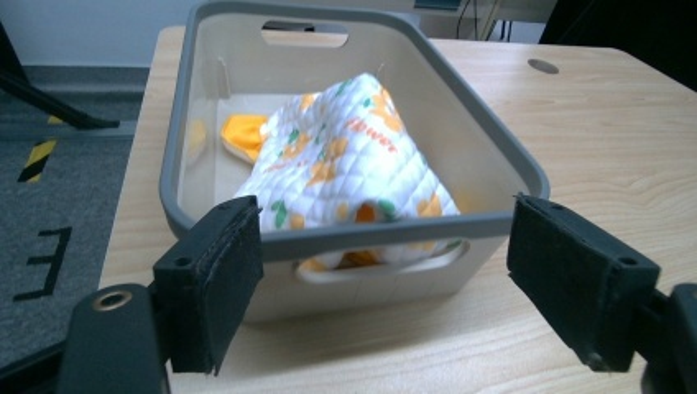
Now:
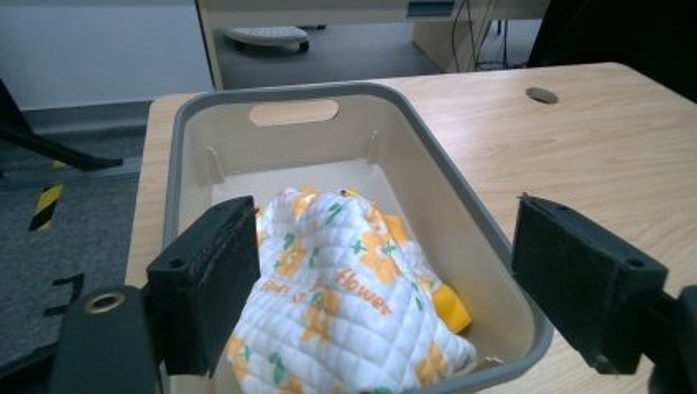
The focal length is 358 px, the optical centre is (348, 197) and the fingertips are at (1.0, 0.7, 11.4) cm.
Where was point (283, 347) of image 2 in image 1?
[287, 194]
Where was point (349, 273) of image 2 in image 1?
[358, 120]
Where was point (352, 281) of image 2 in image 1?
[361, 125]
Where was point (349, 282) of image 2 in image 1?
[357, 126]
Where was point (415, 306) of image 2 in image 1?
[419, 160]
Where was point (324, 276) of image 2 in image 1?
[332, 134]
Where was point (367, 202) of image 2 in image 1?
[377, 80]
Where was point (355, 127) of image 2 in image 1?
[364, 57]
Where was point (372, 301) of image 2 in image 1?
[379, 140]
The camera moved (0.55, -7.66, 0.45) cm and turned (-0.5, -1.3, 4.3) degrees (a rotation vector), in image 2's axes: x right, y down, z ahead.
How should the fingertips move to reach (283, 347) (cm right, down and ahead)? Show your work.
Match in image 1: (287, 194)
Lens distortion: small
Without the rotation = (287, 194) rotated by (0.5, 1.3, -4.3) degrees = (295, 195)
Shift in y = 195 − 347 = -152 px
Pixels from centre = 195 − 197 = -2 px
Depth = (focal length × move down − pixels from centre × move ahead) ÷ shift = (358 × (-7.66) − (-2) × 0.45) ÷ (-152) = (-2742.28 − (-0.9)) ÷ (-152) = -2741.38 ÷ (-152) = 18.0 cm
Right of the camera = (x − centre x) × depth ÷ focal length = (283 − 348) × 18.0 ÷ 358 = -3.3 cm
Down from the camera = (y − centre y) × depth ÷ focal length = (347 − 197) × 18.0 ÷ 358 = 7.5 cm
From the fingertips = (right, down, depth) − fingertips = (-3.3, 7.5, 18.0) − (1.0, 0.7, 11.4) = (-4.3, 6.8, 6.6) cm
Between the fingers? no
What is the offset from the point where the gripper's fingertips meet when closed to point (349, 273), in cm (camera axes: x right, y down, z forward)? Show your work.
Match in image 1: (358, 120)
Lens distortion: small
Without the rotation = (358, 120) rotated by (0.5, 1.3, -4.3) degrees = (360, 116)
Shift in y = 116 − 273 = -157 px
Pixels from centre = 116 − 197 = -81 px
Depth = (focal length × move down − pixels from centre × move ahead) ÷ shift = (358 × (-7.66) − (-81) × 0.45) ÷ (-157) = (-2742.28 − (-36.45)) ÷ (-157) = -2705.83 ÷ (-157) = 17.2 cm
Right of the camera = (x − centre x) × depth ÷ focal length = (349 − 348) × 17.2 ÷ 358 = 0.0 cm
Down from the camera = (y − centre y) × depth ÷ focal length = (273 − 197) × 17.2 ÷ 358 = 3.7 cm
From the fingertips = (right, down, depth) − fingertips = (0.0, 3.7, 17.2) − (1.0, 0.7, 11.4) = (-1.0, 3.0, 5.8) cm
Between the fingers? no
